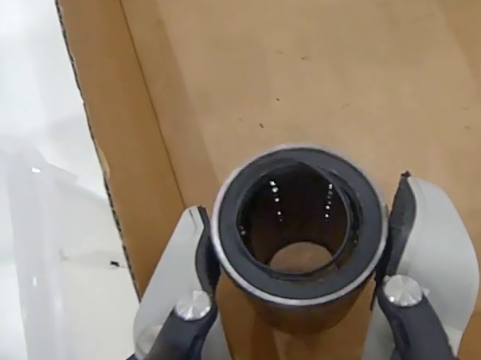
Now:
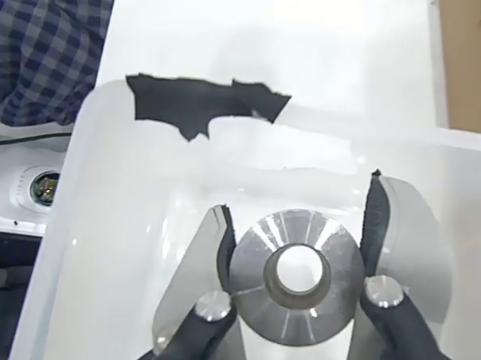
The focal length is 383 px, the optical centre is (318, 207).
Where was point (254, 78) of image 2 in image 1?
out of view
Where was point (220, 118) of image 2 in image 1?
out of view
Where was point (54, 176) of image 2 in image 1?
out of view
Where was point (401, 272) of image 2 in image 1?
moved
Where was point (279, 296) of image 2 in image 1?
moved
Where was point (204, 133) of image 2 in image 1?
out of view
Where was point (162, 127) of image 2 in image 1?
out of view
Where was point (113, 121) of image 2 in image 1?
out of view
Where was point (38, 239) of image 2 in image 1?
out of view
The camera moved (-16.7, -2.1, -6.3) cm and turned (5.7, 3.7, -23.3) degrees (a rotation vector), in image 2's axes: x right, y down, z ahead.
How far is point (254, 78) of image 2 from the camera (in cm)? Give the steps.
Match in image 1: out of view, so can't triangulate
Estimated depth ≈ 26.9 cm
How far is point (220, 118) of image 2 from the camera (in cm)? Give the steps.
Match in image 1: out of view, so can't triangulate
Estimated depth ≈ 16.5 cm
